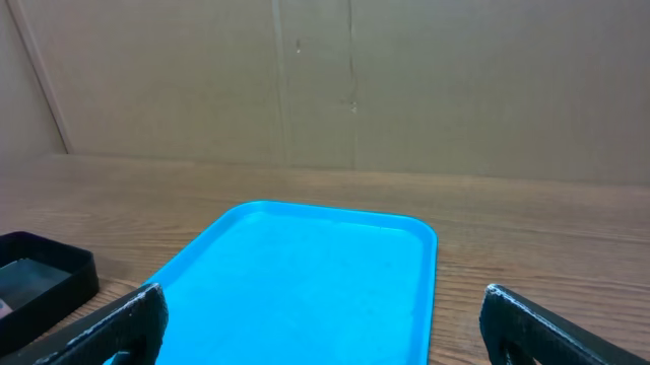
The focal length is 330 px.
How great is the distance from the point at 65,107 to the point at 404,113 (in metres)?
0.86

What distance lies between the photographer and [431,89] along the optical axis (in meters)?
0.54

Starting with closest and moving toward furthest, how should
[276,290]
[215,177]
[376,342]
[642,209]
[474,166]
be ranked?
[376,342], [276,290], [642,209], [474,166], [215,177]

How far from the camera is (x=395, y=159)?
1.998 ft

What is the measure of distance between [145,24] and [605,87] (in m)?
0.81

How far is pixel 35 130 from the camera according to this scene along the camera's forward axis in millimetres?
850

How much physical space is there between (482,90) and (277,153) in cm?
39.5

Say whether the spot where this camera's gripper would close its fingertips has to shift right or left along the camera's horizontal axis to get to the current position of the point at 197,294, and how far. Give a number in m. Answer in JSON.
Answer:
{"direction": "left", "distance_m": 0.137}

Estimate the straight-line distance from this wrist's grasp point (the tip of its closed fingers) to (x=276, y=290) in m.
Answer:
0.28

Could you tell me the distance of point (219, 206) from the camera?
1.801 ft

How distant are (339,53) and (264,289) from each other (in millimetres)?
407

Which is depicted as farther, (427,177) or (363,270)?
(427,177)

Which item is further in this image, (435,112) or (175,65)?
(175,65)

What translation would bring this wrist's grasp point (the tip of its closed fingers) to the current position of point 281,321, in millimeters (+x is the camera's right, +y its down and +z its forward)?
(-39, 102, 224)

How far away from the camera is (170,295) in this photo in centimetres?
36.3

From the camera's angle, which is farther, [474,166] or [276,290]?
[474,166]

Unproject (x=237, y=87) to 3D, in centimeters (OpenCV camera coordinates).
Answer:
(-17.0, -18.7, 65.7)

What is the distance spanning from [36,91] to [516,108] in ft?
3.58

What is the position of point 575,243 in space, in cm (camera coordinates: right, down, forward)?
(30.4, 7.5, 39.1)

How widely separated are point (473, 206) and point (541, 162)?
15.4 centimetres

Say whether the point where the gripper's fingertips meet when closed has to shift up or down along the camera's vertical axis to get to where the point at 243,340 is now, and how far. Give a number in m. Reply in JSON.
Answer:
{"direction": "down", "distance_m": 0.112}

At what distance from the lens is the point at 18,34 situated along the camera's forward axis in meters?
0.79

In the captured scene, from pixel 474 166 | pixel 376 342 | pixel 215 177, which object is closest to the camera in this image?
pixel 376 342

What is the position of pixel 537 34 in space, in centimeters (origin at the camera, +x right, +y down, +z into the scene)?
(30.7, -20.9, 46.4)

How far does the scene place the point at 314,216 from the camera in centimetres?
48.2

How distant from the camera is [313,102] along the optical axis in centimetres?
61.8

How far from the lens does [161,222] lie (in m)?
0.51
